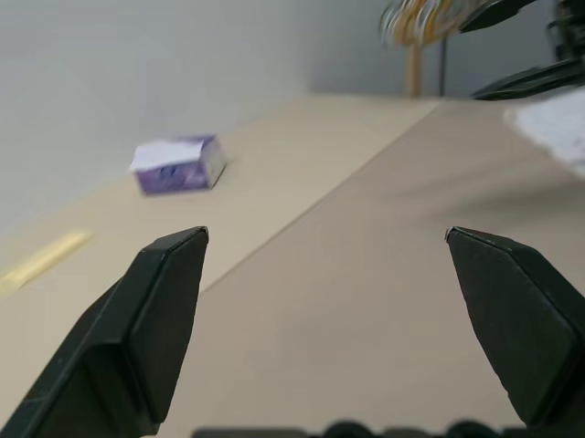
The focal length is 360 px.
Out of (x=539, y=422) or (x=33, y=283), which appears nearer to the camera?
(x=539, y=422)

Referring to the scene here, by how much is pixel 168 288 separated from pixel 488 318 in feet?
0.24

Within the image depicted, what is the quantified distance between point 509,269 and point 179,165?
0.52m

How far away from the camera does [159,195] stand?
1.805 ft

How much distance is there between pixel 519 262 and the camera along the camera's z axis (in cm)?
7.3

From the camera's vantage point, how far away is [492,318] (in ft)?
0.27

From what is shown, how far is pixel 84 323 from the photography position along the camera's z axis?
2.45 inches

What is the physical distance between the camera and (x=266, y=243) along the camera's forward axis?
388 millimetres

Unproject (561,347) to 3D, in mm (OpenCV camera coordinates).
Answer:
(46, 21, 60)

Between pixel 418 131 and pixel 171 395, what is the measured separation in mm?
607

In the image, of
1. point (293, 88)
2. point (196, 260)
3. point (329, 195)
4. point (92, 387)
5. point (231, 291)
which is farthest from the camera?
point (293, 88)

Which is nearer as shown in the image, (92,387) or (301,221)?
(92,387)

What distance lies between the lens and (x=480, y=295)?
0.09 m

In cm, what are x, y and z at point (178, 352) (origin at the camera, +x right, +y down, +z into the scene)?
(-2.4, 2.8, 7.8)

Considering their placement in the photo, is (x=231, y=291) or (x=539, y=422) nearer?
(x=539, y=422)

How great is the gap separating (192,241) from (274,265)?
10.43 inches

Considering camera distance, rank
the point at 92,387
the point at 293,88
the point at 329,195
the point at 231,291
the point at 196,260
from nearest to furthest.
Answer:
the point at 92,387 < the point at 196,260 < the point at 231,291 < the point at 329,195 < the point at 293,88

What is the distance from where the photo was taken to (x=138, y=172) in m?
0.55

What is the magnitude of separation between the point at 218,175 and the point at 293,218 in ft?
0.65

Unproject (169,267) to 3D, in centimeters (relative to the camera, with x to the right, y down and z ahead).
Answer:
(-2.5, 0.9, 7.4)

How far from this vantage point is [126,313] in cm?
6.2

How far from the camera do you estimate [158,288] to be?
68 millimetres
